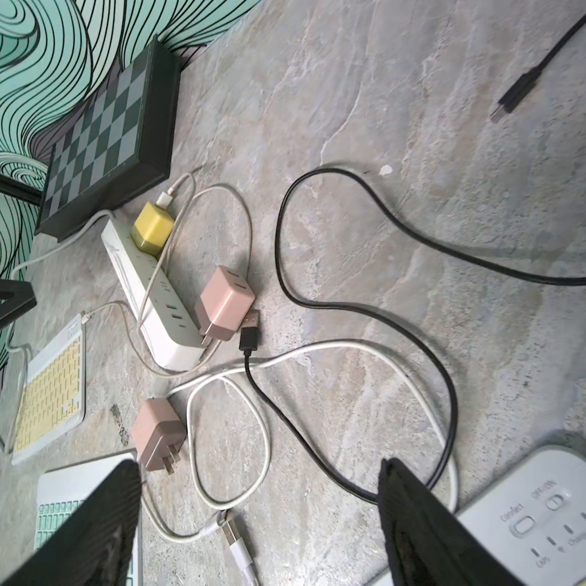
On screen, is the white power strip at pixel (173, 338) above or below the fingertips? above
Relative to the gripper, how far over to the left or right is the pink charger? left: 0.022 m
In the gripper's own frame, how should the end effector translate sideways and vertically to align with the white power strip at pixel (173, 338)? left: 0.067 m; down: 0.067 m
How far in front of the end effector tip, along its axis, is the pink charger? 0.163 m
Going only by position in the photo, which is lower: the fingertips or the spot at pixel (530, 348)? the fingertips
